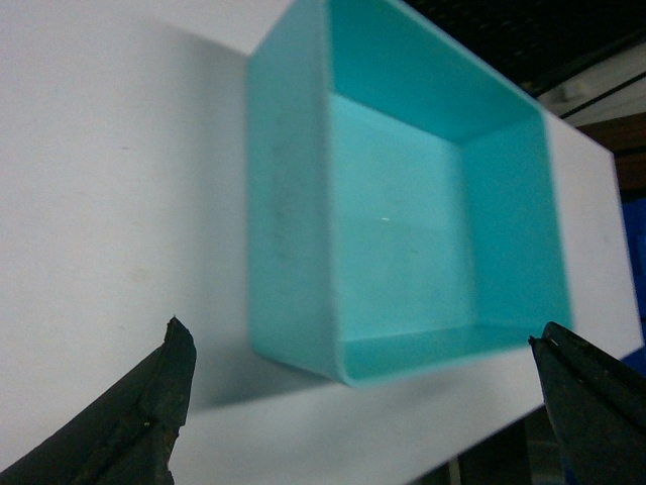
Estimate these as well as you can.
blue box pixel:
(x=404, y=232)
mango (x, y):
mango not found
